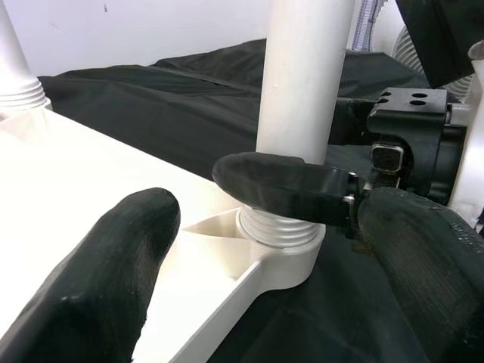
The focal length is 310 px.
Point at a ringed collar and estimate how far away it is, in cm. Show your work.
Pixel: (277, 231)
Opposite edges: (236, 220), (313, 240)
Span in pixels = √((313 - 236)² + (240 - 220)²) = 80 px
True span ≈ 4.9 cm
Depth = focal length · true span / span in pixels = 310 · 4.9 / 80 = 19.0 cm
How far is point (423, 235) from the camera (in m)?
0.069
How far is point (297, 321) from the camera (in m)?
0.184
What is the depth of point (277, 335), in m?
0.177
